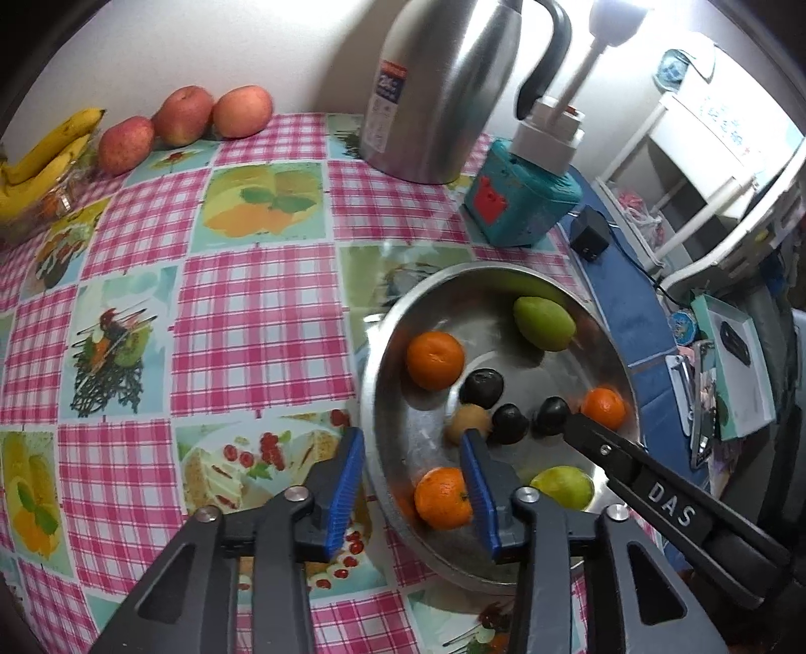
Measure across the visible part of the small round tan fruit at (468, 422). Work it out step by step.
Real span ≈ 2.8 cm
Edges: (445, 427), (490, 418)
Span in the image = √((490 − 445)² + (427 − 418)²) = 46 px
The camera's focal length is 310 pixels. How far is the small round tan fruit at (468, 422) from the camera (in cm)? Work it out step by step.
Distance = focal length × real span / span in the image = 310 × 2.8 / 46 = 18.9 cm
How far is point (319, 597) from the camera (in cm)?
13.5
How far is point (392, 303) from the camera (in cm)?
22.1
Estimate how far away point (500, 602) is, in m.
0.151
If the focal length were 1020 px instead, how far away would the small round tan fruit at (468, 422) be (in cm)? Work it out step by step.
Distance = focal length × real span / span in the image = 1020 × 2.8 / 46 = 62.1 cm
